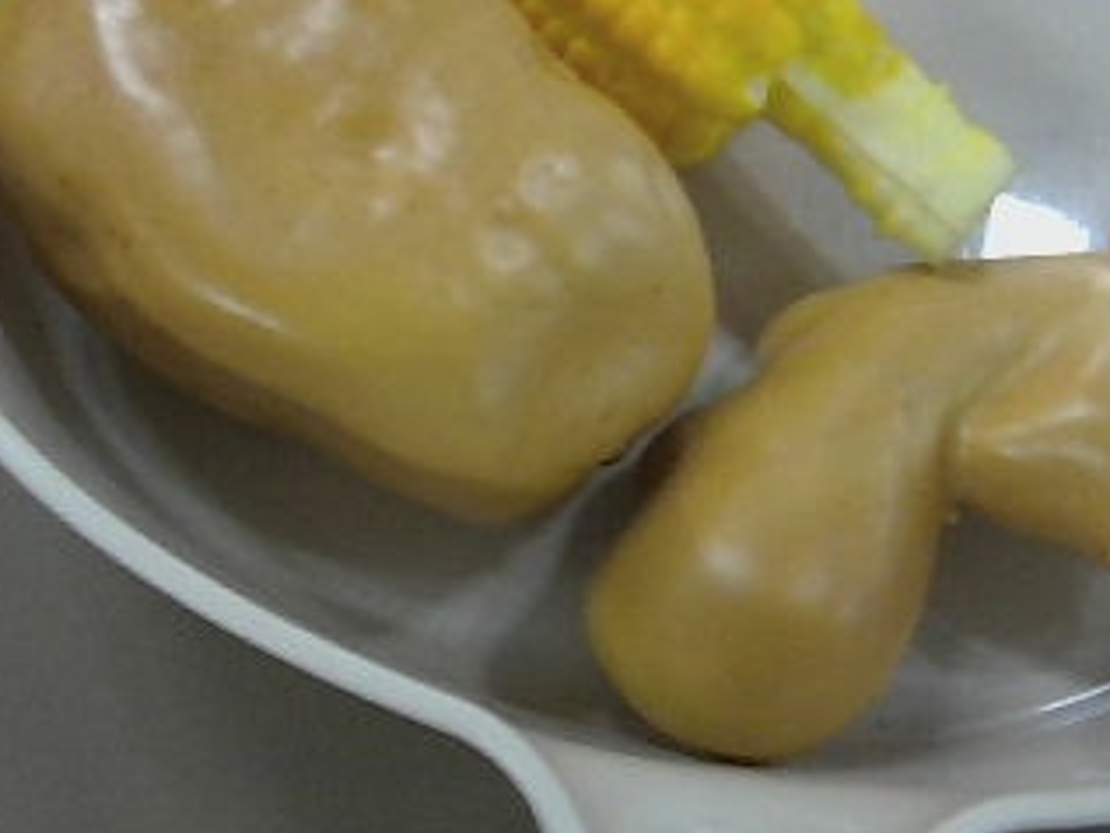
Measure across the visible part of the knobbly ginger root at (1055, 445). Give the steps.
True span ≈ 4.1 cm
Edge pixels: (974, 263), (1106, 560)
Span in the image = √((1106 − 974)² + (560 − 263)²) = 325 px
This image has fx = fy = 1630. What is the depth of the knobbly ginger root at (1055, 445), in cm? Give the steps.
Distance from the camera = focal length × true span ÷ span in the image = 1630 × 4.1 ÷ 325 = 20.6 cm
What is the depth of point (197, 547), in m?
0.216
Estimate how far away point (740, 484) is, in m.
0.192
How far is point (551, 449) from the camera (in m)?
0.184
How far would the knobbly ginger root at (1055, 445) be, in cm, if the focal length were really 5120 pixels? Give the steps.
Distance from the camera = focal length × true span ÷ span in the image = 5120 × 4.1 ÷ 325 = 64.6 cm
